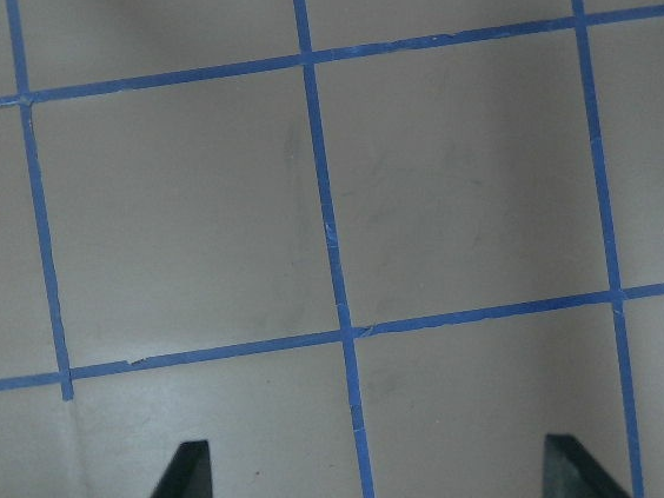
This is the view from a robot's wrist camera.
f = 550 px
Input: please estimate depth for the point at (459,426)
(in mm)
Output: about 477 millimetres
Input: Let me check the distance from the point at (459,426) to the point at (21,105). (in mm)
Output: about 467 millimetres
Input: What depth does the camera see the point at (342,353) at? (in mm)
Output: about 474 millimetres
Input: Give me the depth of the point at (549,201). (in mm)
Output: about 474 millimetres
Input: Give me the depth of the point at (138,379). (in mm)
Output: about 472 millimetres
